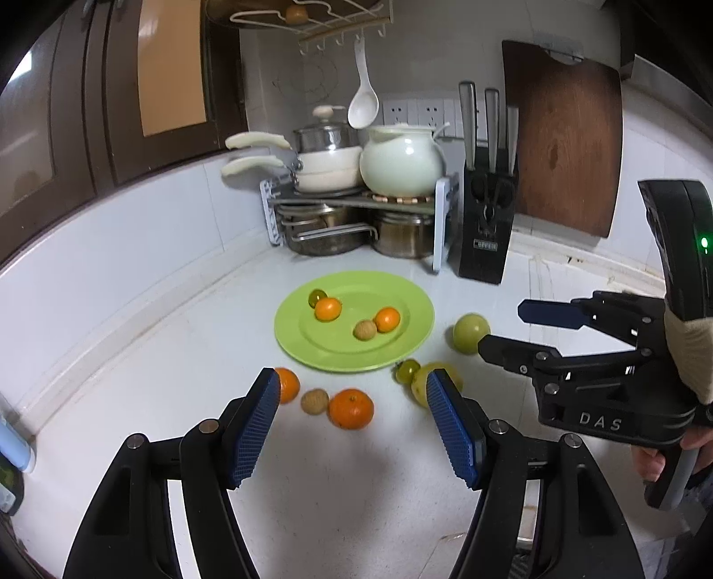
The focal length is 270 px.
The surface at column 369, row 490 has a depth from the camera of 19.5 cm.
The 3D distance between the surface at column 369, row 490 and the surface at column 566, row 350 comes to 31.4 cm.
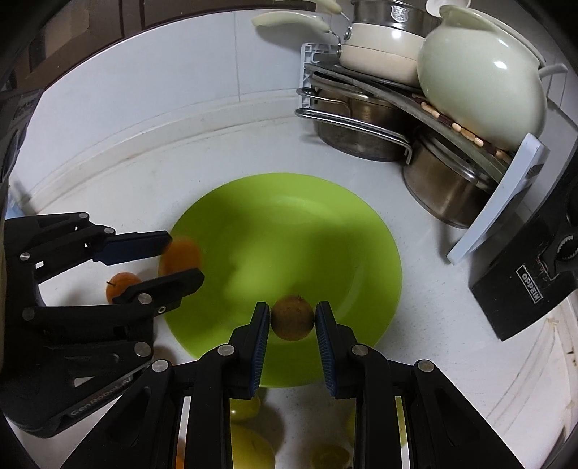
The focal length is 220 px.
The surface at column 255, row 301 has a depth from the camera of 17.9 cm.
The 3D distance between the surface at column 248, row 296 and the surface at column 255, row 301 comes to 0.7 cm.
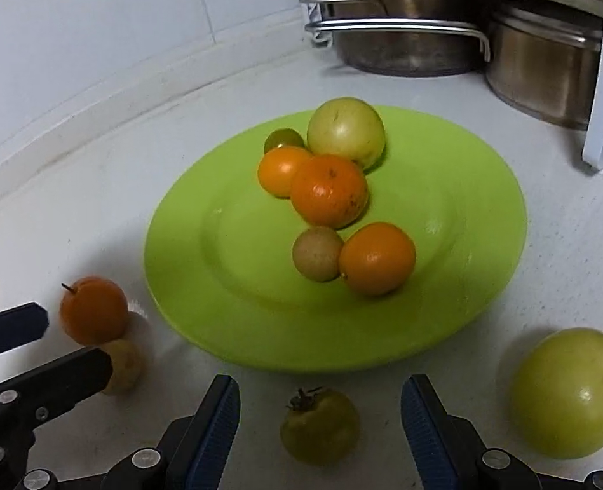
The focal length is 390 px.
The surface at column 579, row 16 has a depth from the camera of 20.6 cm.
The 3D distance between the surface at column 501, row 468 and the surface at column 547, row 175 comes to 22.9 cm.
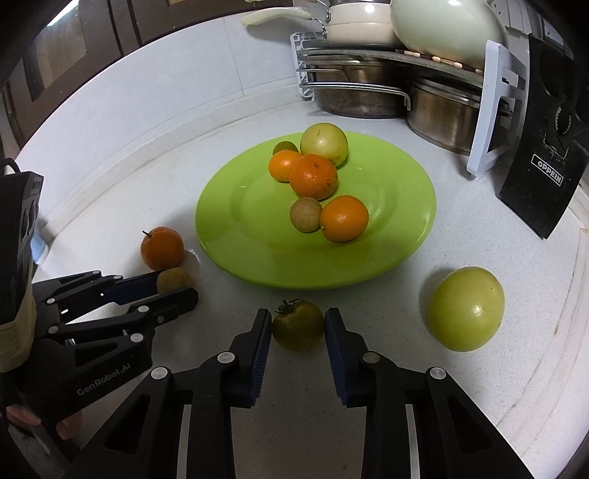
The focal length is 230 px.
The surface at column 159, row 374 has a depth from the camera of 6.1 cm.
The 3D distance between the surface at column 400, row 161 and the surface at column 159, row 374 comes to 24.8 cm.
